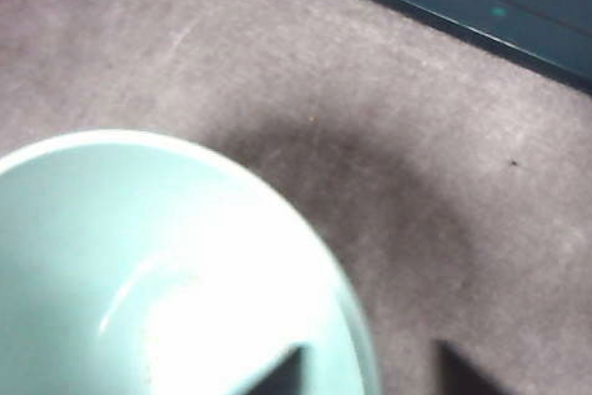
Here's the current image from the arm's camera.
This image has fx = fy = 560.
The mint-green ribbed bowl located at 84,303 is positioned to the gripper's left.
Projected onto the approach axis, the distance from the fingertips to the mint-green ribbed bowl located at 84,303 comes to 4.0 centimeters.
